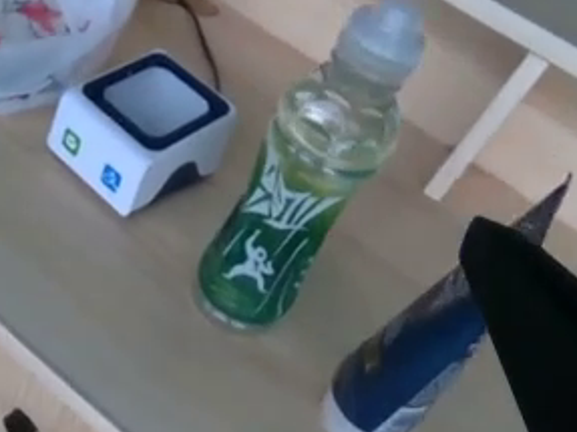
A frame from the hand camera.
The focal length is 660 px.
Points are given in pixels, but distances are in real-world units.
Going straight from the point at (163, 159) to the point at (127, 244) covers 3 in.
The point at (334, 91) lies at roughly 13 in from the camera.
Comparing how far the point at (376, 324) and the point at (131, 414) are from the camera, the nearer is the point at (131, 414).
